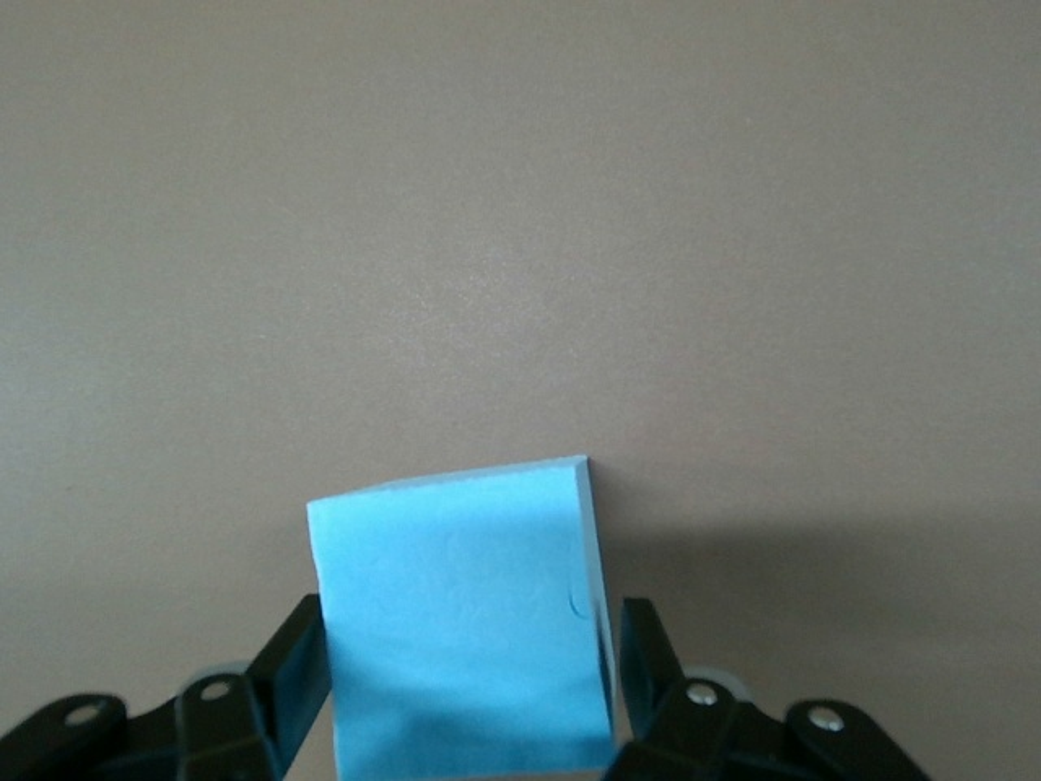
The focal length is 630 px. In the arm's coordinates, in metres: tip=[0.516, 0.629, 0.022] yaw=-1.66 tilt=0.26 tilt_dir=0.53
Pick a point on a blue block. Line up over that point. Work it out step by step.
Blue block: pixel (461, 581)
Where the gripper would land: (483, 622)
Offset right in the image: about 0.004 m
Offset up in the image: about 0.019 m
Image right, in the arm's axes = (cos(yaw), sin(yaw)) = (cos(-1.66), sin(-1.66)) = (-0.089, -0.996)
Image up, in the arm's axes = (-sin(yaw), cos(yaw)) = (0.996, -0.089)
Move = offset right * image right + offset up * image up = 0.004 * (-0.089, -0.996) + 0.019 * (0.996, -0.089) = (0.019, -0.006) m
Goal = tip + move = (0.516, 0.629) + (0.019, -0.006) = (0.535, 0.623) m
Distance to move = sqrt(0.019^2 + (-0.006)^2) = 0.01992 m
Lined up before moving (within 0.02 m)? 0.01992 < 0.02, so yes
